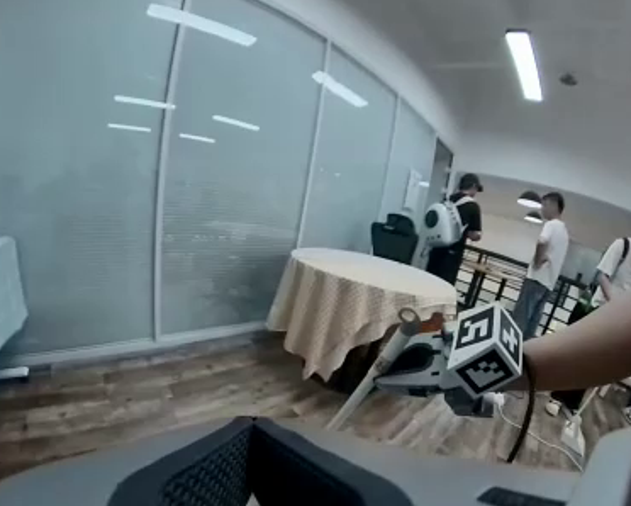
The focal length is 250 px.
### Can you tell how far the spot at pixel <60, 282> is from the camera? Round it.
3 feet

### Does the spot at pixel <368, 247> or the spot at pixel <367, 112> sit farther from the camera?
The spot at pixel <368, 247>

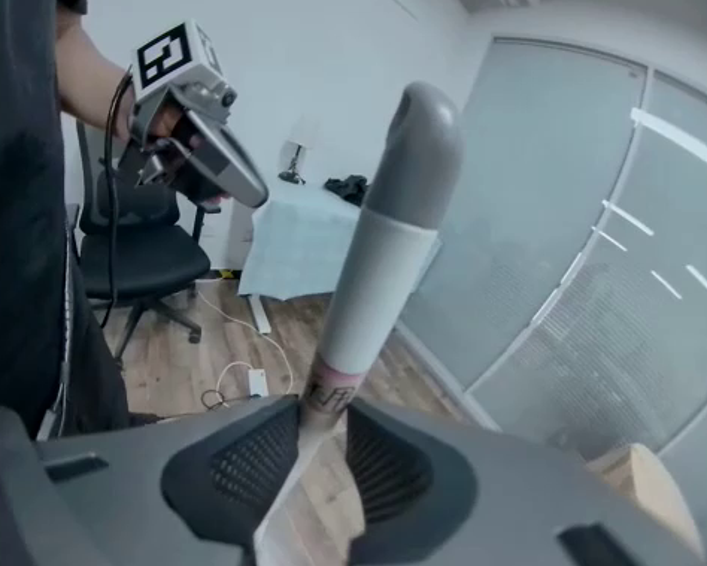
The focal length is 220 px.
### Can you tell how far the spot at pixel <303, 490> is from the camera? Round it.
2 feet

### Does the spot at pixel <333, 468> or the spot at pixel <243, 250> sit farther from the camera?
The spot at pixel <243, 250>

